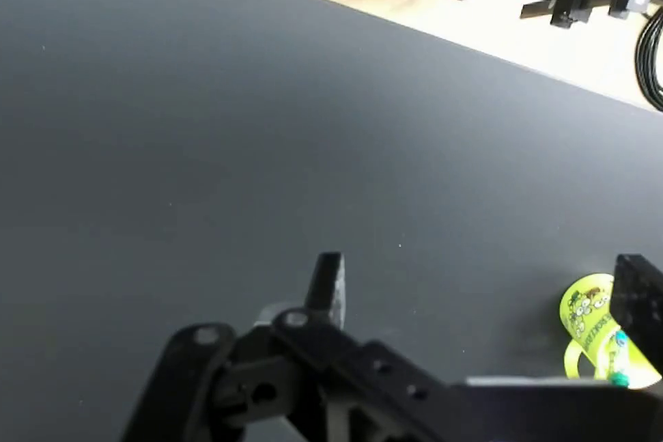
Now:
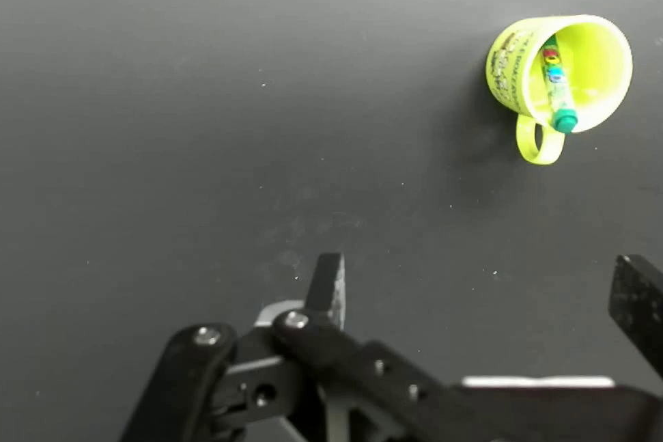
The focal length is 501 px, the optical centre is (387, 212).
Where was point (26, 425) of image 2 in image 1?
[58, 424]
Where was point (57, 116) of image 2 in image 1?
[237, 205]
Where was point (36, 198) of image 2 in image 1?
[183, 256]
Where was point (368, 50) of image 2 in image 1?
[491, 250]
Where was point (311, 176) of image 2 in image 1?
[403, 320]
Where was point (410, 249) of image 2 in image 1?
hidden
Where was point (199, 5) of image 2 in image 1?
[389, 174]
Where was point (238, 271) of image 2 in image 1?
hidden
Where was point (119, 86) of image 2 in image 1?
[297, 203]
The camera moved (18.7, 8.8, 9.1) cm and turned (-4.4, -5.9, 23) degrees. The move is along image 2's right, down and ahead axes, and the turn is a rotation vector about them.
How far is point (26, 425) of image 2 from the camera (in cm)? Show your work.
Match in image 1: (58, 424)
Lens distortion: small
With the camera's turn undone = (58, 424) rotated by (4.4, 5.9, -23) degrees = (226, 463)
Disparity in x = 226 - 26 = 200 px
Pixels from centre = 226 - 387 = -161 px
Depth = (focal length * move right - pixels from centre * move ahead) / disparity = (501 * 18.7 - (-161) * 9.1) / 200 = (9368.7 - (-1465.1)) / 200 = 10833.8 / 200 = 54.2 cm
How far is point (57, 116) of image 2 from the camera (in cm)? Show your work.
Match in image 1: (237, 205)
Lens distortion: small
With the camera's turn undone = (237, 205) rotated by (4.4, 5.9, -23) degrees = (292, 216)
Disparity in x = 292 - 57 = 235 px
Pixels from centre = 292 - 387 = -95 px
Depth = (focal length * move right - pixels from centre * move ahead) / disparity = (501 * 18.7 - (-95) * 9.1) / 235 = (9368.7 - (-864.5)) / 235 = 10233.2 / 235 = 43.5 cm
